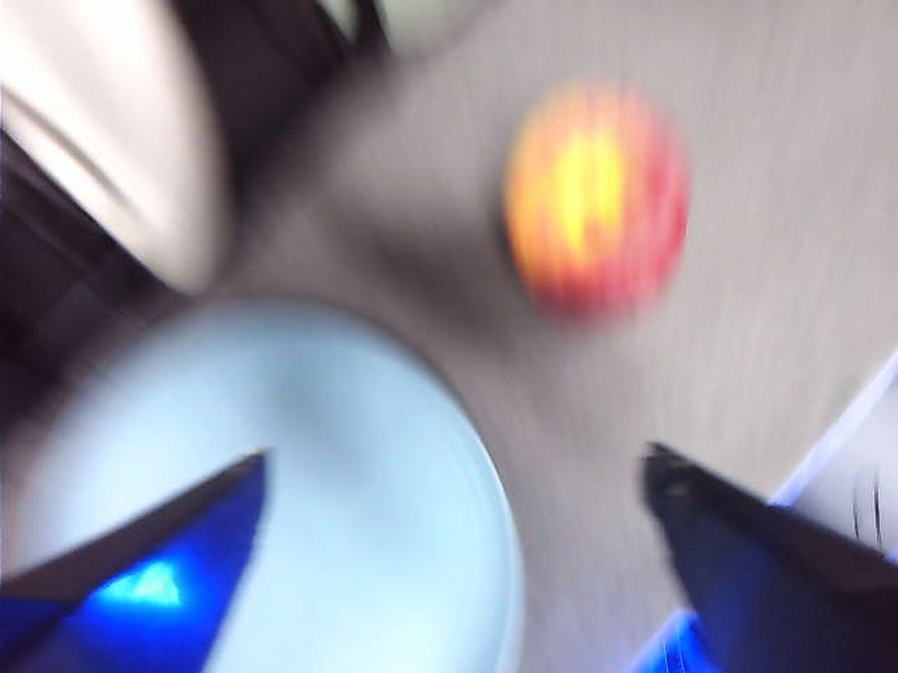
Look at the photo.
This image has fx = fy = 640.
[request] Side offset from my fingertips to the apple near (x=597, y=196)? Answer in a sentence.
[reply] The TCP must translate sideways to align with the apple near (x=597, y=196), by 5.0 cm right.
[request] Along the tool's pointing axis, how far past the tip is the apple near (x=597, y=196)? Answer in a sentence.
[reply] Looking down the gripper's axis, the fingertips are behind the apple near (x=597, y=196) by 12.2 cm.
[request] Teleop check: in the wrist view, should I jog up or down to line up with the apple near (x=597, y=196), and how far? Answer in a sentence.
[reply] The up/down move of the end effector in its own frame that lines it up with the apple near (x=597, y=196) is 3.8 cm up.
